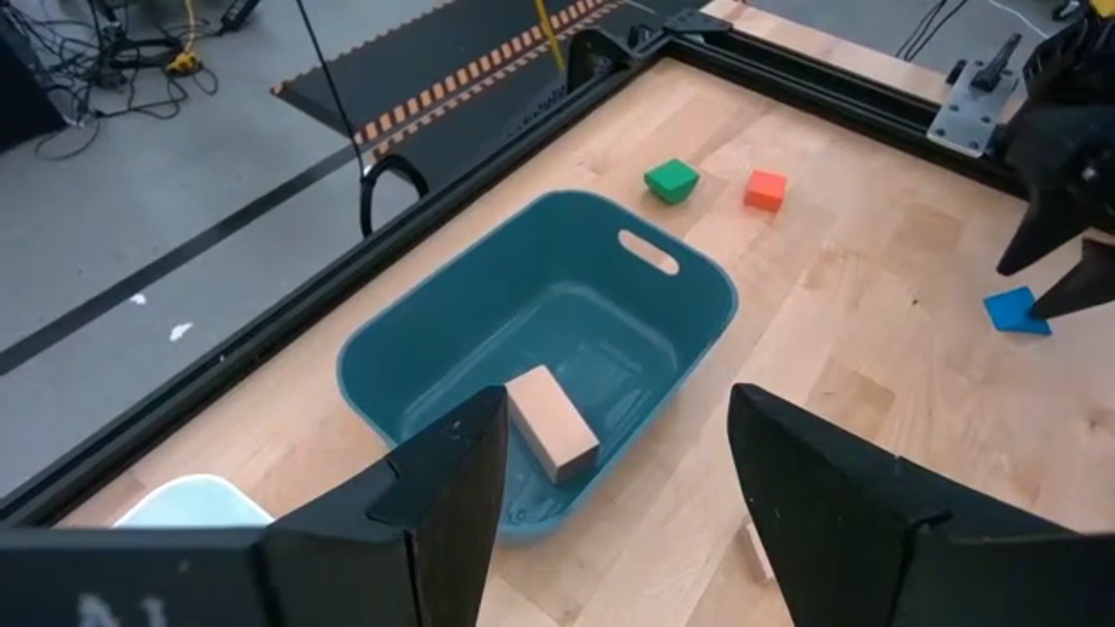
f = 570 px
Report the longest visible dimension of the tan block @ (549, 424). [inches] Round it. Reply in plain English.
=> At full length, the tan block @ (549, 424) measures close to 3in.
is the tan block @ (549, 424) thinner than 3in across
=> Yes
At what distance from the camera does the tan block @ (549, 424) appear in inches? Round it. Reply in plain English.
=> Relative to the camera, the tan block @ (549, 424) sits at a depth of 13in.
